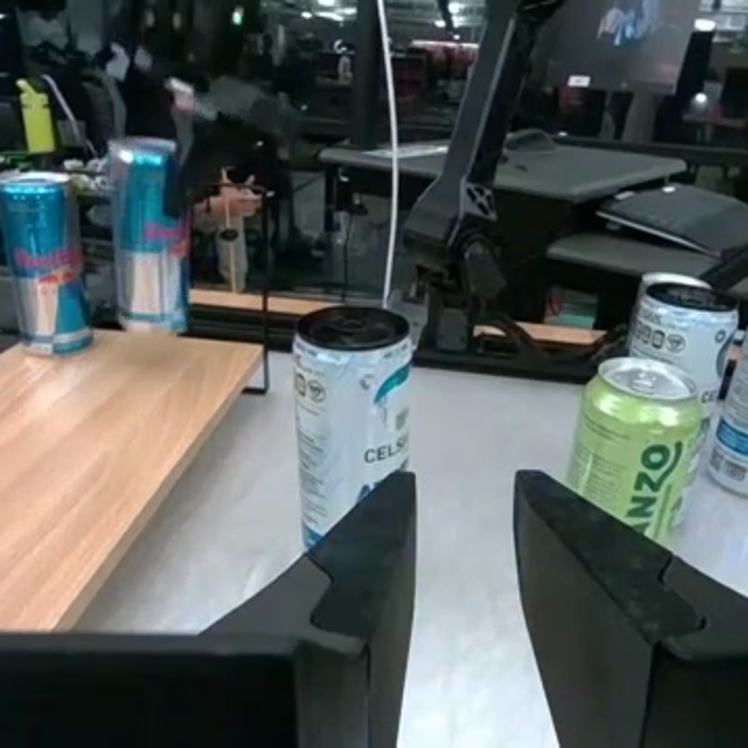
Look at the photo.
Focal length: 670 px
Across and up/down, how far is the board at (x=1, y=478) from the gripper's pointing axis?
left: 0.231 m and down: 0.122 m
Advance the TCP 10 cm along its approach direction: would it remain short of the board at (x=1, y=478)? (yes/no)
yes
